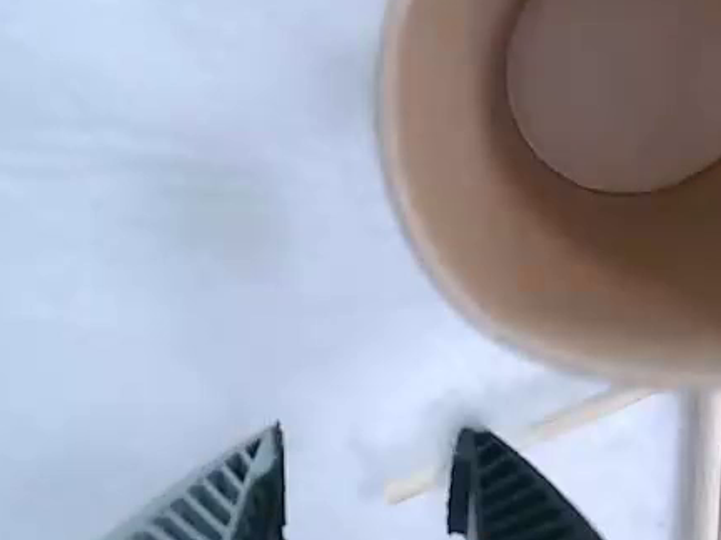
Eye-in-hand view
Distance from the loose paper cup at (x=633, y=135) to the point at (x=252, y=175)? Roughly 8.5 cm.
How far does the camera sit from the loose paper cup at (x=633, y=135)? It's about 16.7 cm away.
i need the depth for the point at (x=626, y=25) Estimated at 16.0 cm.
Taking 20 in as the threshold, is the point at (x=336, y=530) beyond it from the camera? No
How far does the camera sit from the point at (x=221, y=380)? Depth: 19.4 cm.
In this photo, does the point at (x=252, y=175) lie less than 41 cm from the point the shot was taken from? Yes
